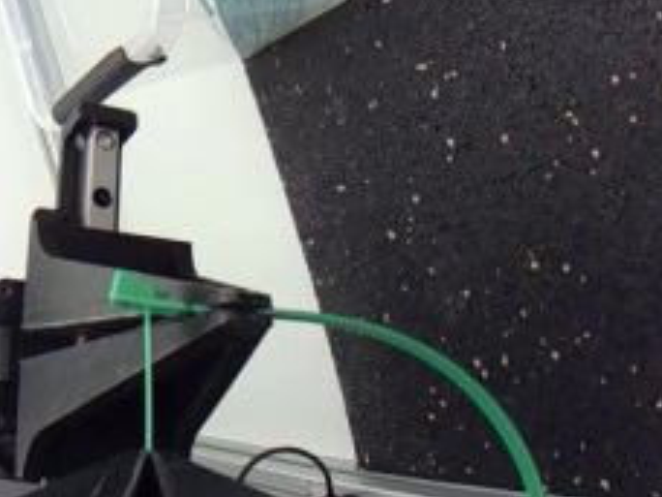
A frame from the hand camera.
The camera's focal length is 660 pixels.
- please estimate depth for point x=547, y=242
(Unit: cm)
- I'd estimate 38.3 centimetres.
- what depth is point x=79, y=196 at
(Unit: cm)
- I'd estimate 19.5 centimetres.
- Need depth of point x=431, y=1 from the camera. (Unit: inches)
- Its depth is about 15.3 inches.
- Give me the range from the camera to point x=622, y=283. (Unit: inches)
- Somewhere near 13.9 inches.
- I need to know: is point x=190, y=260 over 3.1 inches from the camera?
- Yes
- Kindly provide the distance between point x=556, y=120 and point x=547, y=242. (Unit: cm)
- My estimate is 7.2 centimetres.
